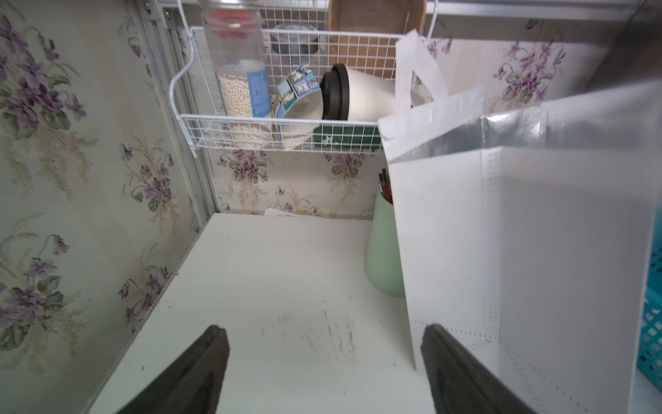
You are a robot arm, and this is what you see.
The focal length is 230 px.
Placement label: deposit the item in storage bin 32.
Q: What's the distance to the pale green cup at column 383, row 251 from the camera position? Answer in a sentence.
A: Looking through the camera, the pale green cup at column 383, row 251 is about 14 inches away.
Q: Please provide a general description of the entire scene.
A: Two dark gripper fingers extend over a mostly empty white surface with some dark scuff marks. A large white bag with a silvery lining stands on the right, partly hiding a pale green container. Above, a white wire rack holds a clear jar of small pale pieces, cups and other items against flowered wallpaper.
Q: Is it the surface at column 321, row 57 or the surface at column 300, row 271 that's farther from the camera? Answer in a sentence.
A: Between the surface at column 321, row 57 and the surface at column 300, row 271, the object deeper in the scene is the surface at column 300, row 271.
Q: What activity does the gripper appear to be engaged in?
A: The open gripper appears to be approaching the work area, although the exact task is not clear.
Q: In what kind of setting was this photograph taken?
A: It shows an indoor corner with floral wallpaper and a flat white surface.
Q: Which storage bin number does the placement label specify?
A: Bin 32
Q: Which one's nearer, the surface at column 99, row 265 or the surface at column 432, row 86? Answer in a sentence.
A: In this photo, of the surface at column 99, row 265 and the surface at column 432, row 86, the one closer to the camera is the surface at column 432, row 86.
